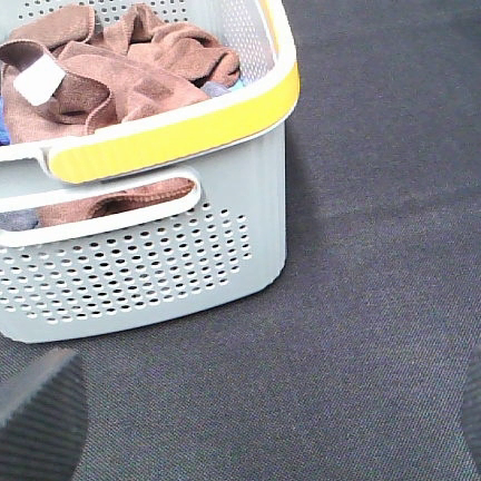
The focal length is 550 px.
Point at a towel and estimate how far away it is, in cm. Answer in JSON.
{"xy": [144, 67], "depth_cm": 51.2}
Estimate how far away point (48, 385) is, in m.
0.101
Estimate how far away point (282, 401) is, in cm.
38.1
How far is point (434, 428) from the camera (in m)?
0.363
